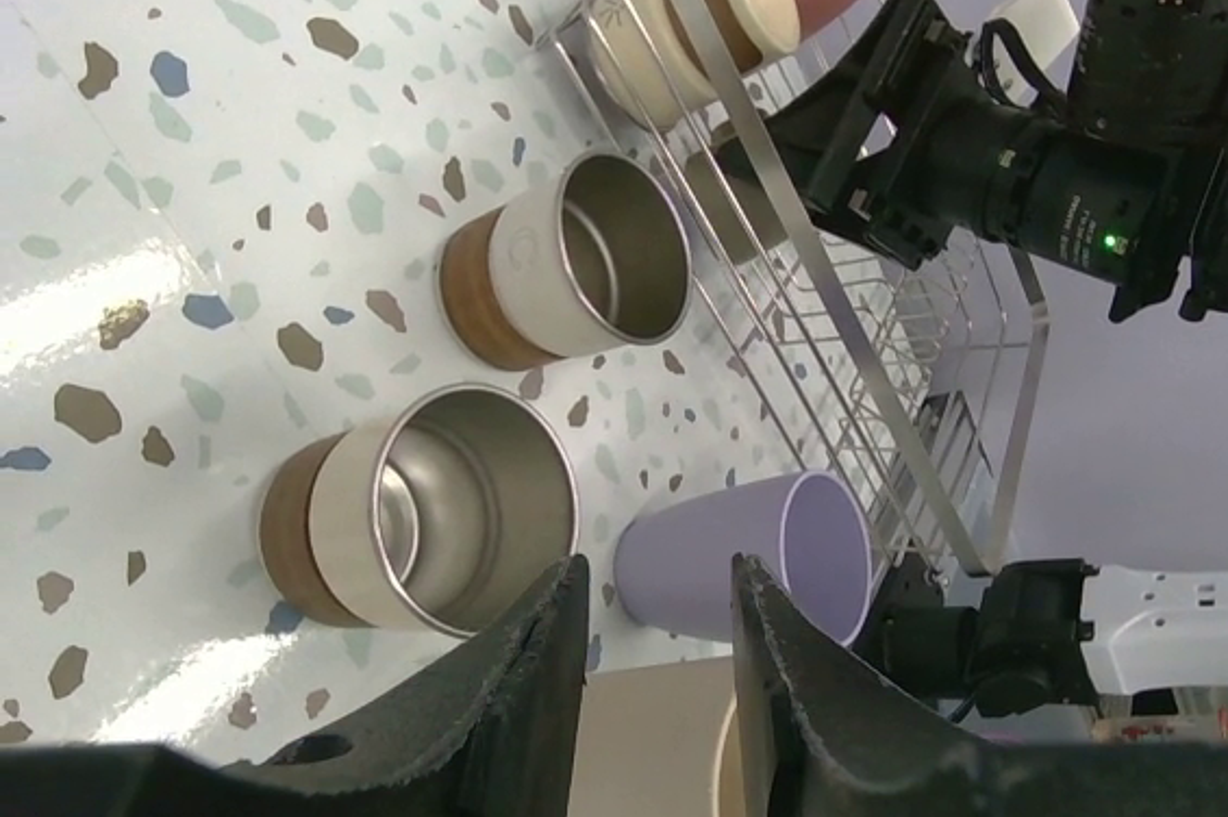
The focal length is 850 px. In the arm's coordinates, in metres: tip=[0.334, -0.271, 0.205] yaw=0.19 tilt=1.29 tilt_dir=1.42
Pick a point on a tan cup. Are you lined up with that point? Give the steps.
Tan cup: at (659, 813)
Spot straight below the gripper: (210, 612)
Gap right in the picture ≈ 0.102 m
Gap up in the picture ≈ -0.060 m
Picture right, in the arm's axes = (cos(yaw), sin(yaw)) = (cos(0.19), sin(0.19)) = (0.982, 0.189)
Picture up, in the arm's axes = (-sin(yaw), cos(yaw)) = (-0.189, 0.982)
Move = gap right * picture right + gap up * picture up = 0.102 * (0.982, 0.189) + (-0.060) * (-0.189, 0.982) = (0.112, -0.040) m
Target = tip + move = (0.334, -0.271) + (0.112, -0.040) = (0.446, -0.311) m
Distance to move = sqrt(0.112^2 + (-0.040)^2) = 0.119 m
Lined up (within 0.02 m)? 0.119 >= 0.02, so no
